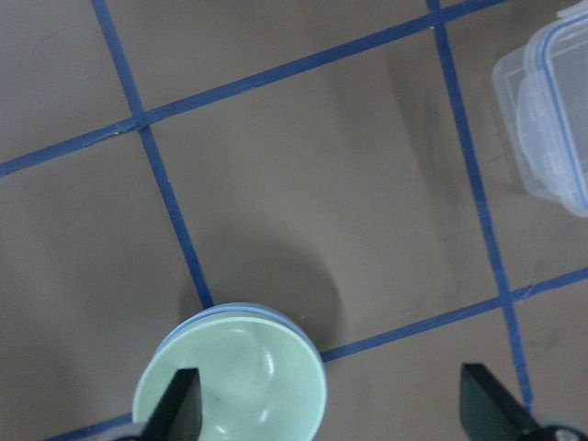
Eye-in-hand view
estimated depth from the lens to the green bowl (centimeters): 35.5
